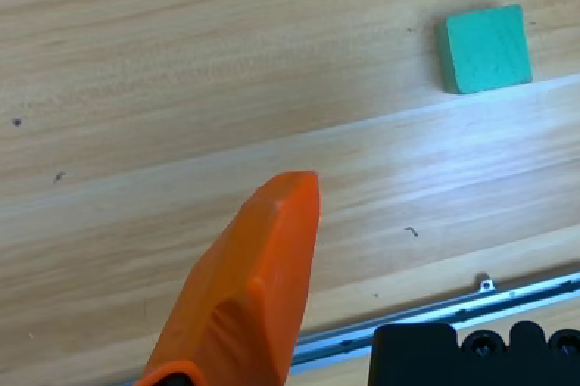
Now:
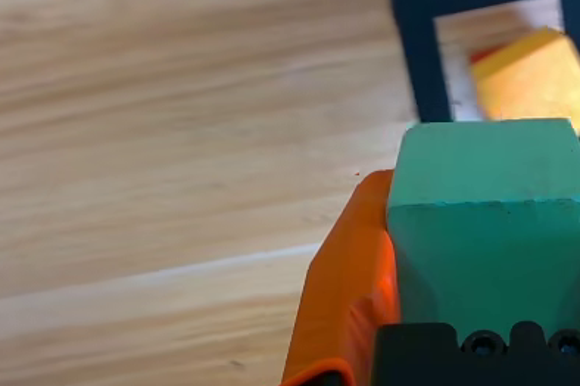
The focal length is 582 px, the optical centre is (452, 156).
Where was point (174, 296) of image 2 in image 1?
[355, 154]
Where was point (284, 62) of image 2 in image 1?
out of view
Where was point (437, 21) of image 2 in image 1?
out of view
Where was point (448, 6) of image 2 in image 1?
out of view
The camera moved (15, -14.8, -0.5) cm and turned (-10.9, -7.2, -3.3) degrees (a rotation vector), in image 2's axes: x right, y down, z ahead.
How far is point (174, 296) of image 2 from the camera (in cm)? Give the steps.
Same point in image 1: (355, 154)
Lens distortion: small
Without the rotation = (355, 154) rotated by (10.9, 7.2, 3.3) degrees = (432, 39)
Disparity in x = 432 - 174 = 258 px
Pixels from centre = 432 - 452 = -20 px
Depth = (focal length · move right - pixels from centre · move ahead) / disparity = (582 · 15 - (-20) · (-0.5)) / 258 = (8730 - 10) / 258 = 8720 / 258 = 33.8 cm
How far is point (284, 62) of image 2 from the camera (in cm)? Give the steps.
Same point in image 1: out of view, so can't triangulate
Estimated depth ≈ 29.4 cm
